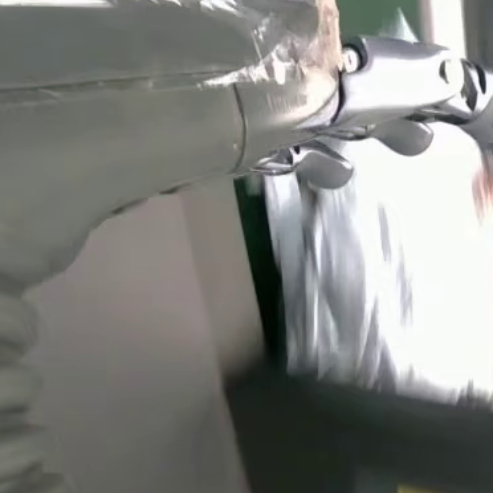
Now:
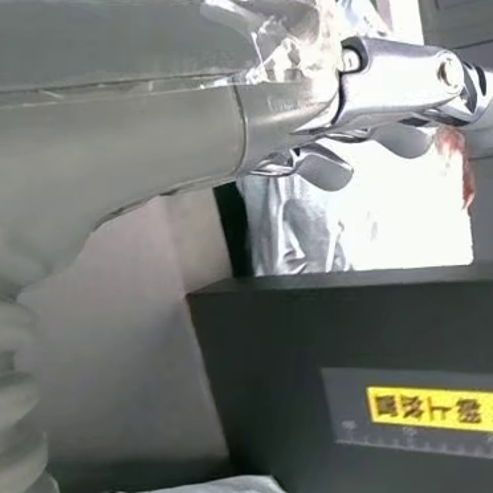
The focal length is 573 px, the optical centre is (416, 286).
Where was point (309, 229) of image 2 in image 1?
[346, 303]
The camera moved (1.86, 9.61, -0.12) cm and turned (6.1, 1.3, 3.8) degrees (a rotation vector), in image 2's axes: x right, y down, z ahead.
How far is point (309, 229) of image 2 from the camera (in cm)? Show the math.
Match in image 1: (346, 303)
Lens distortion: small
With the camera's turn undone = (346, 303) rotated by (-6.1, -1.3, -3.8) degrees = (335, 370)
Parallax in y = 370 − 229 = 141 px
Pixels from centre = 370 − 286 = 84 px
Depth = (focal length × move down − pixels from centre × move ahead) / parallax = (573 × 9.61 − 84 × (-0.12)) / 141 = (5506.53 − (-10.08)) / 141 = 5516.61 / 141 = 39.1 cm
